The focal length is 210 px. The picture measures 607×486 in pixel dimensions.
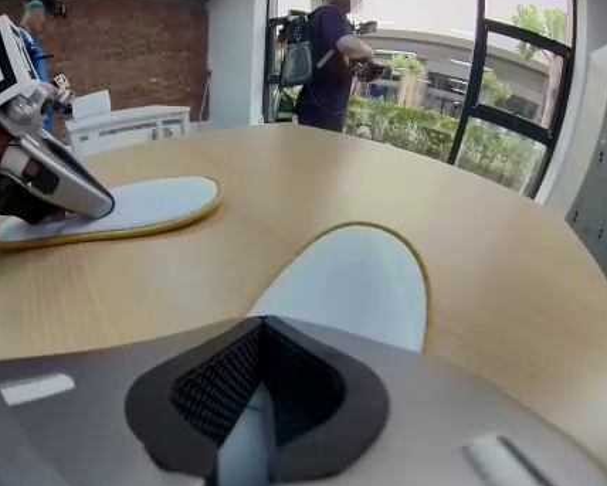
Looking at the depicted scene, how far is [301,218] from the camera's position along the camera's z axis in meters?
0.207

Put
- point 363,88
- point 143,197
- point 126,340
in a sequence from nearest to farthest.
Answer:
point 126,340
point 143,197
point 363,88

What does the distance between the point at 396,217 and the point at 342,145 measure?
347mm

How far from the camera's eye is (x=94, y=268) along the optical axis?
106mm

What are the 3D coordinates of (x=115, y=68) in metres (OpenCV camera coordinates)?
(-2.207, -2.044, 1.379)

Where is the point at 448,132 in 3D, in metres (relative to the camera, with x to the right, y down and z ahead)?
(1.412, -0.975, 1.674)

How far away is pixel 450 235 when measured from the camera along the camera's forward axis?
0.727 feet

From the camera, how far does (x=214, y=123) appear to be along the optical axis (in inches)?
113.53

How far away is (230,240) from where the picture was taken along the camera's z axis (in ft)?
0.541

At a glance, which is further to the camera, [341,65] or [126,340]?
[341,65]

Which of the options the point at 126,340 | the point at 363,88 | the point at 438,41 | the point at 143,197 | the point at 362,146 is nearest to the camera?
the point at 126,340

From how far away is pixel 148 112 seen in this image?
2.915 feet

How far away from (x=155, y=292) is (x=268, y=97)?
306.7 centimetres

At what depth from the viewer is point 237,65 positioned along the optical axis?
2.126 meters

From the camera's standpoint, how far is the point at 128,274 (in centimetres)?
11.2

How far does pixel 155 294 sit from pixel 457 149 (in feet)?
7.683

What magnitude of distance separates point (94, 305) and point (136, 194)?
14.4 cm

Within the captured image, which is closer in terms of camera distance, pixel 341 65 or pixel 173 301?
pixel 173 301

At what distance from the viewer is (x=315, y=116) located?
95.0 centimetres

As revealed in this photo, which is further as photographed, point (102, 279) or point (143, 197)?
point (143, 197)

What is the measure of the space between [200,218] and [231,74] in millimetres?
3192

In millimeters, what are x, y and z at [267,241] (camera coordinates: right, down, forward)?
(-29, -1, 171)

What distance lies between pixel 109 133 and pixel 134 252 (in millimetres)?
3202
